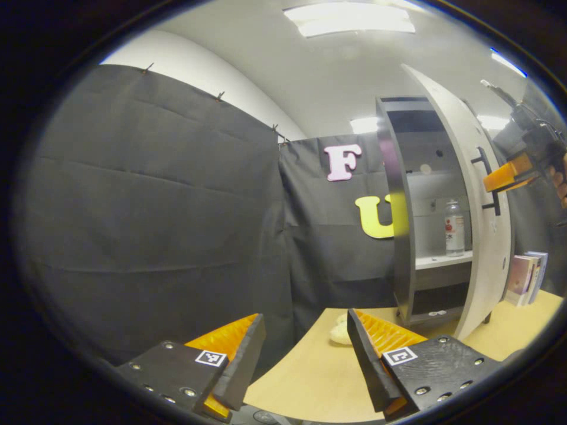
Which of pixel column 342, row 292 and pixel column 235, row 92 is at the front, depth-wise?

Pixel column 342, row 292.

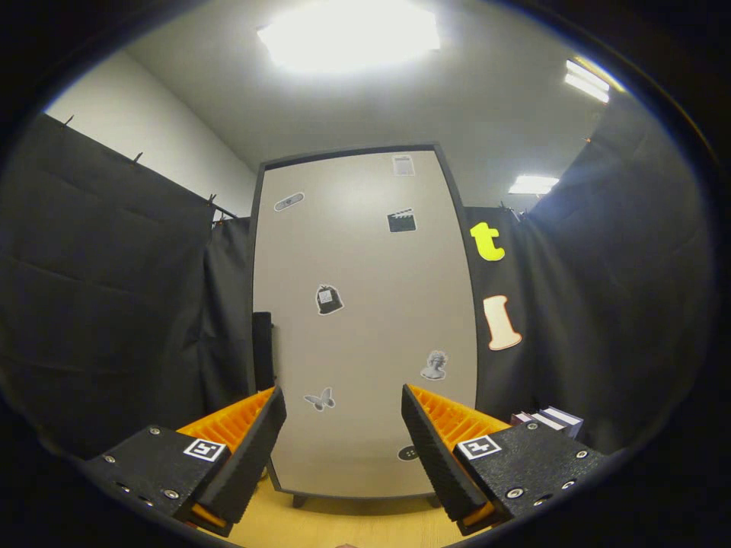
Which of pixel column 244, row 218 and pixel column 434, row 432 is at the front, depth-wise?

Pixel column 434, row 432.

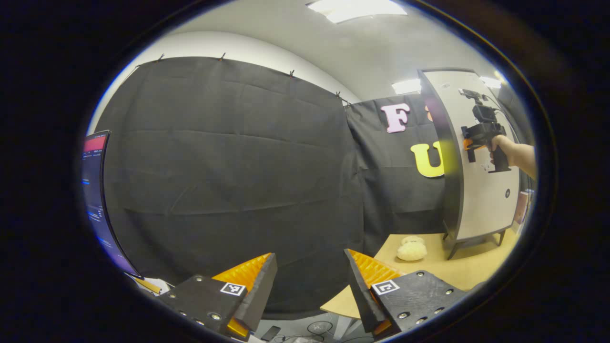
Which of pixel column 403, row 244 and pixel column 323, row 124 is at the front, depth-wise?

Pixel column 403, row 244.

